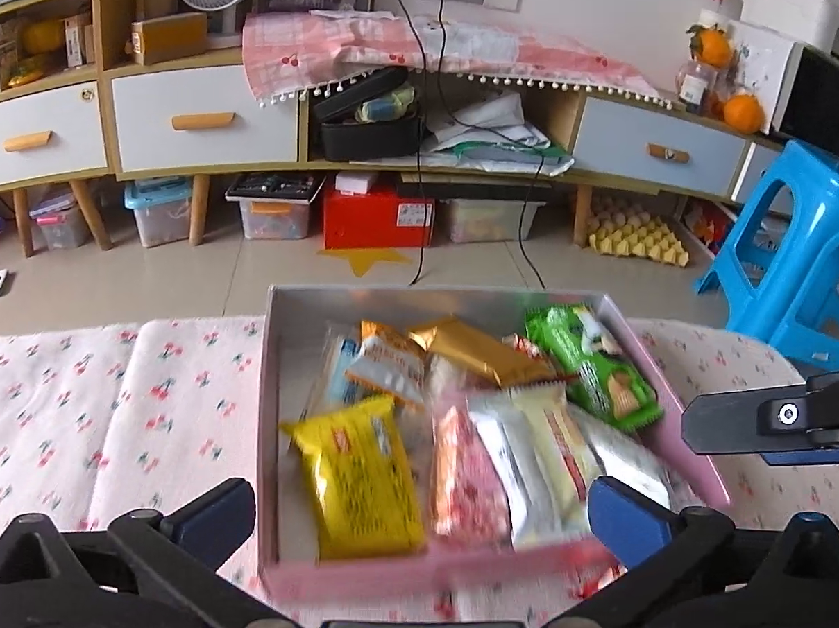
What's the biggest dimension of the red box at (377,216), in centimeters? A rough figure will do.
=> 23 centimeters
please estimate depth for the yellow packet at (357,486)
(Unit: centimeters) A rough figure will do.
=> 24 centimeters
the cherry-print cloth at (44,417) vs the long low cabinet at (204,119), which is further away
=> the long low cabinet
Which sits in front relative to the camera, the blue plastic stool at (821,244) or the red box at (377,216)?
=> the blue plastic stool
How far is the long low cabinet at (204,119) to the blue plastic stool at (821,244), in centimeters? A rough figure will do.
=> 114 centimeters
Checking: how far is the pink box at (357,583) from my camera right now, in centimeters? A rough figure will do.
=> 21 centimeters
